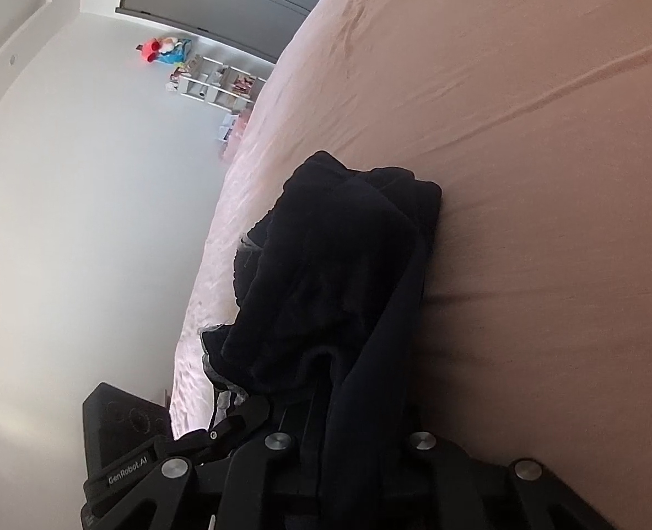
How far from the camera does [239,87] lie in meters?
2.275

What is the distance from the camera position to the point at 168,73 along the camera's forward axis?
2.130m

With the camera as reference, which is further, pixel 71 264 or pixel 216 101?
pixel 216 101

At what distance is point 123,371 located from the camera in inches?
65.86

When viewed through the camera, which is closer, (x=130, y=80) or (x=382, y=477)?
(x=382, y=477)

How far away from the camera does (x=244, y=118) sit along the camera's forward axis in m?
2.102

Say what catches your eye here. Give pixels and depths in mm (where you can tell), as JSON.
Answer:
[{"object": "shorts", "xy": [338, 278], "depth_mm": 105}, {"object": "pink sheet", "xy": [608, 178]}, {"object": "white wall", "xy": [57, 206]}]

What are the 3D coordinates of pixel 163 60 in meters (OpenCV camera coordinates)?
(-1.330, -1.634, 2.106)

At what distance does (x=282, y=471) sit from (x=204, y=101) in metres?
2.693

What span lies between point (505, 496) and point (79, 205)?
7.819 feet

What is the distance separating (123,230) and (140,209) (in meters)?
0.179

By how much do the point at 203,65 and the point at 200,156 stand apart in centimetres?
80.7

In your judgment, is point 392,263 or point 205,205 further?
point 205,205

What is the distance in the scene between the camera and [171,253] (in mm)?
1953

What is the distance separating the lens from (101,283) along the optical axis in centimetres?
171.6

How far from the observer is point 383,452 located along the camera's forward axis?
75 mm

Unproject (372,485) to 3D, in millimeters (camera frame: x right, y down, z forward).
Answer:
(10, 54, 70)

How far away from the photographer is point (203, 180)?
7.071 ft
